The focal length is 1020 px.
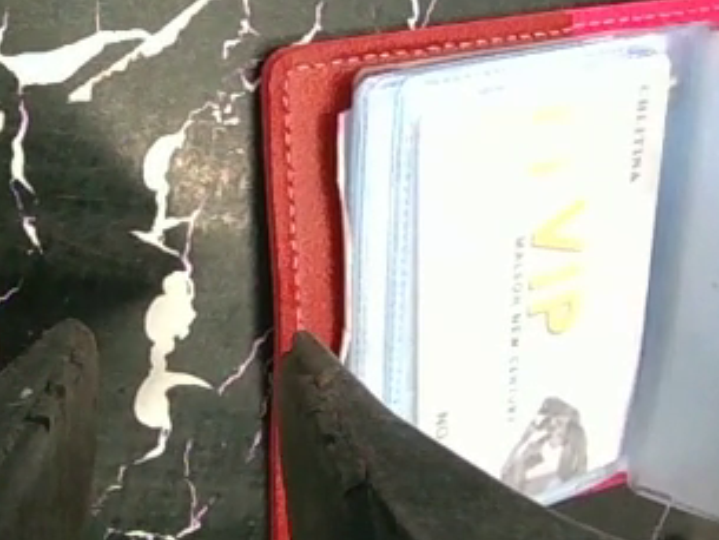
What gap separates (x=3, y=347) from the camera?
6.09 inches

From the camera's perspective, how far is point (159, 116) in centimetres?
15.3

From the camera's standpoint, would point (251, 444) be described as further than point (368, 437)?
Yes

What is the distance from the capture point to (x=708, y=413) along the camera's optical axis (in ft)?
0.686

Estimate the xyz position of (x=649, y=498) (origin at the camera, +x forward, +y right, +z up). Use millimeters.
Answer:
(226, 59, -47)

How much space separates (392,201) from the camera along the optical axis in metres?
0.168

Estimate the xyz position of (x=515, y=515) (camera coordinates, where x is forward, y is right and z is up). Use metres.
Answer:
(0.085, 0.012, -0.020)

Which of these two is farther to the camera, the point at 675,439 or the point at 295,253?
the point at 675,439

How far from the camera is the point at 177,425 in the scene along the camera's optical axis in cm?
17.6

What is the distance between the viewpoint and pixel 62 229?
15.2 cm

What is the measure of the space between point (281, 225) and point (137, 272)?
24 millimetres

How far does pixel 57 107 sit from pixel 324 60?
0.043 m

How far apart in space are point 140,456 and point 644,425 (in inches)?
4.13

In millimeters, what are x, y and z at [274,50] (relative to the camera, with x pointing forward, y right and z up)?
(158, -14, 34)

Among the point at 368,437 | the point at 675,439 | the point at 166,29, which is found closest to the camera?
the point at 368,437

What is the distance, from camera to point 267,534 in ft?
0.639

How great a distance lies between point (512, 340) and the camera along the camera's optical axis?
0.193 m

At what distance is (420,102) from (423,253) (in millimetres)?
26

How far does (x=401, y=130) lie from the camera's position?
16.3cm

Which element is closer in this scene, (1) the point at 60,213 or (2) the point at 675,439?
(1) the point at 60,213

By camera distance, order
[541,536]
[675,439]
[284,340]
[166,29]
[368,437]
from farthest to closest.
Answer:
[675,439] → [284,340] → [166,29] → [368,437] → [541,536]

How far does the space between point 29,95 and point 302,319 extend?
0.059 meters
